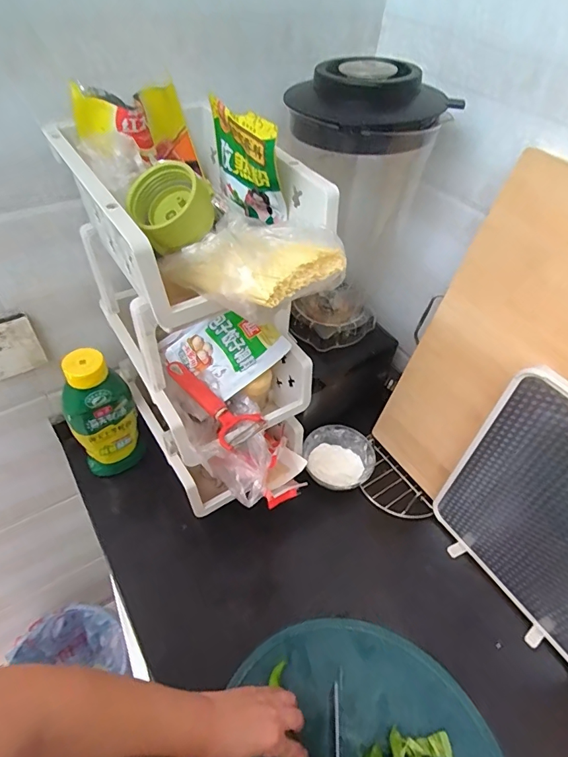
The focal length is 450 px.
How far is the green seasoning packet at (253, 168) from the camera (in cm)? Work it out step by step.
Opposite edges: (210, 95), (282, 222)
Physical size ≈ 14.9 cm
Size in pixels = √((282 - 210)² + (222 - 95)²) = 146 px
Depth = focal length × physical size / size in pixels = 450 × 14.9 / 146 = 45.9 cm
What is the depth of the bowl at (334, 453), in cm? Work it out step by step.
Opposite edges: (303, 456), (375, 456)
Physical size ≈ 12.6 cm
Size in pixels = 375 - 303 = 72 px
Depth = focal length × physical size / size in pixels = 450 × 12.6 / 72 = 78.8 cm
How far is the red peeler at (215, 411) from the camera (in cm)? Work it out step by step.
Opposite edges: (168, 363), (233, 448)
Physical size ≈ 14.4 cm
Size in pixels = √((233 - 168)² + (448 - 363)²) = 107 px
Depth = focal length × physical size / size in pixels = 450 × 14.4 / 107 = 60.6 cm
